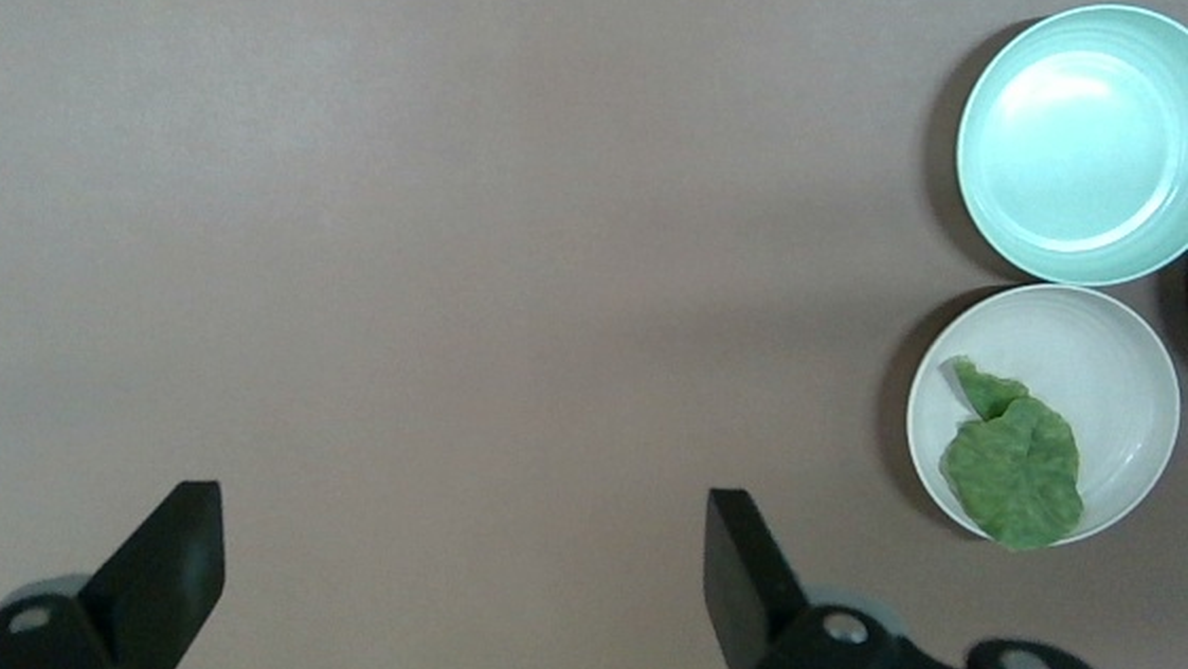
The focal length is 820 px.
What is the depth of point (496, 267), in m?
0.61
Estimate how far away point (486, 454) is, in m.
0.62
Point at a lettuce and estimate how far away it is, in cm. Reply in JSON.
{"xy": [1013, 475], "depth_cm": 60.6}
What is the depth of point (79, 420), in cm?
62.2
